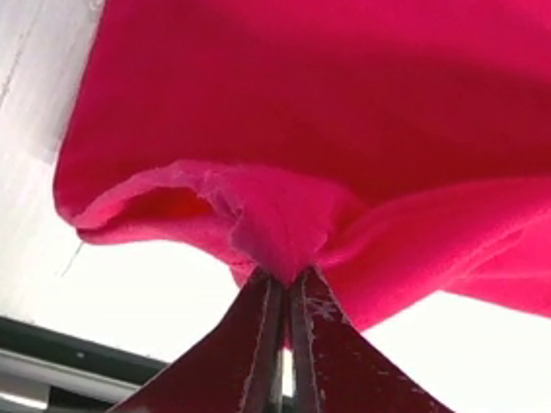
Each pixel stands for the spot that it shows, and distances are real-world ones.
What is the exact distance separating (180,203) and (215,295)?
0.061 metres

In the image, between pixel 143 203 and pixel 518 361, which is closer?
pixel 143 203

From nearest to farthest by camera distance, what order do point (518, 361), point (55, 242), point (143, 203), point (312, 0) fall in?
point (312, 0)
point (143, 203)
point (55, 242)
point (518, 361)

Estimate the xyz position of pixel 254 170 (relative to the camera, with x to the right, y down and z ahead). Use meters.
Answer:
(-0.006, -0.011, 0.223)

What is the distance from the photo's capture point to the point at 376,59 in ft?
0.714

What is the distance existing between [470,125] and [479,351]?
4.60 inches

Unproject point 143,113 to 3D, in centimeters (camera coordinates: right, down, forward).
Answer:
(-3.8, -2.7, 22.0)

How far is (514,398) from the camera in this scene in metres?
0.336

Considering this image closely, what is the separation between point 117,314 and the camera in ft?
0.907

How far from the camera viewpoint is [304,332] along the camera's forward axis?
10.4 centimetres

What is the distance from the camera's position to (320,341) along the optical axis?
0.329 feet

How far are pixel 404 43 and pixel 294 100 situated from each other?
0.035 meters

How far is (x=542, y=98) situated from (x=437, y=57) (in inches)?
1.52

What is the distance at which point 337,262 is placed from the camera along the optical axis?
9.48 inches

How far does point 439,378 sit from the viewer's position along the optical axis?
321mm

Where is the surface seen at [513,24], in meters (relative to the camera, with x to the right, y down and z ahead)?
(0.068, -0.052, 0.215)

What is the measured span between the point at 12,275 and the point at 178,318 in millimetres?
60

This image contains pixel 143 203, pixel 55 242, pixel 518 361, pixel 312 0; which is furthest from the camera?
pixel 518 361

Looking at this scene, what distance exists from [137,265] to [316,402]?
0.618 ft

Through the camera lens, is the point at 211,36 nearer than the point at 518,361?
Yes

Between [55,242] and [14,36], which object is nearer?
[14,36]

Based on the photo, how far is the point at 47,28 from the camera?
0.670 ft

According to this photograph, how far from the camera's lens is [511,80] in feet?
0.742
